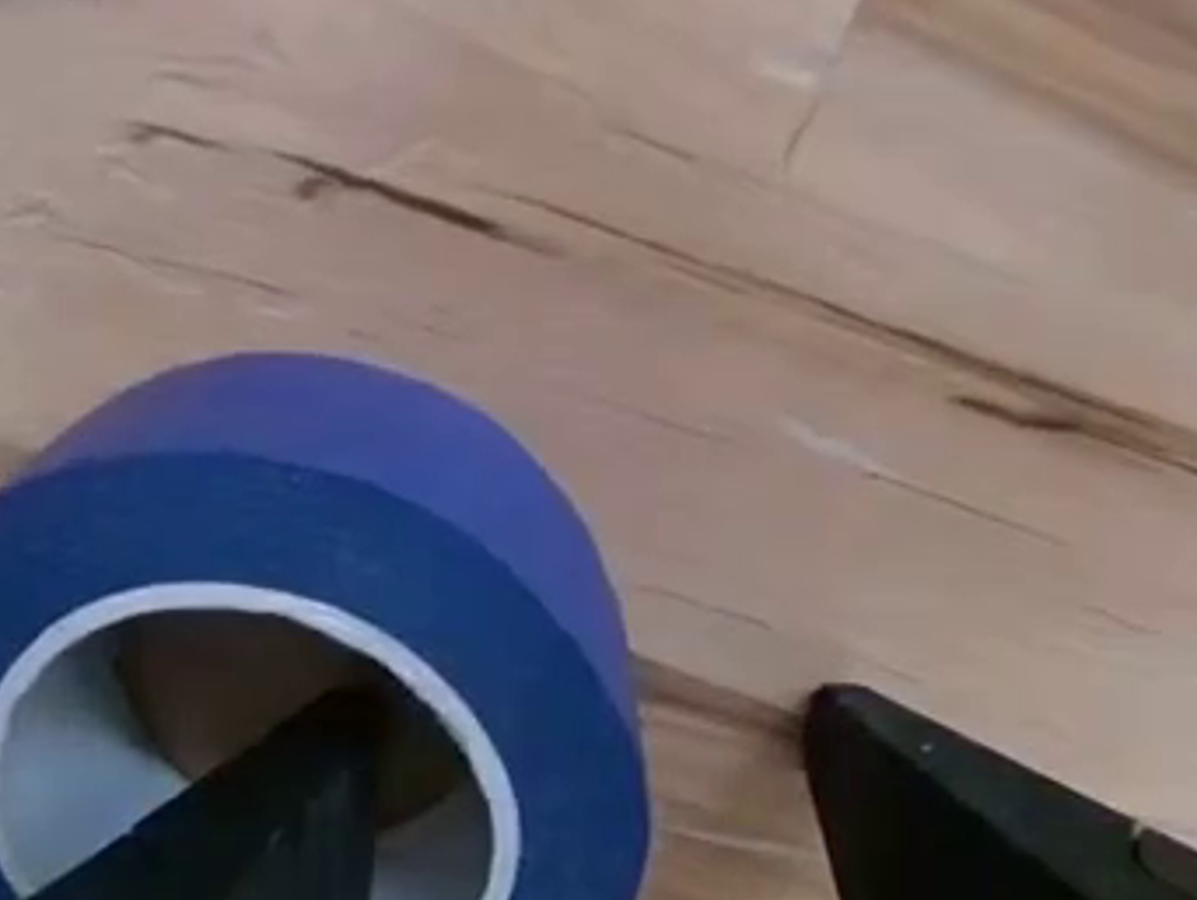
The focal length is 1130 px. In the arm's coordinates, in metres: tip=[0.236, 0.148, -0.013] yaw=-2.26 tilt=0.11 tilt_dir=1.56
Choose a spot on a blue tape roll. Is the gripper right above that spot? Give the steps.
Blue tape roll: pixel (257, 691)
Where the gripper would land: (617, 724)
Gap right in the picture ≈ -0.034 m
Gap up in the picture ≈ 0.004 m
Picture right, in the arm's axes = (cos(yaw), sin(yaw)) = (cos(-2.26), sin(-2.26)) = (-0.636, -0.772)
Picture up, in the arm's axes = (-sin(yaw), cos(yaw)) = (0.772, -0.636)
Move = gap right × picture right + gap up × picture up = -0.034 × (-0.636, -0.772) + 0.004 × (0.772, -0.636) = (0.025, 0.024) m
New position = tip + move = (0.236, 0.148) + (0.025, 0.024) = (0.261, 0.172) m
Length of the move = √(0.025² + 0.024²) = 0.035 m
Lined up (within 0.02 m)? 0.035 ≥ 0.02, so no
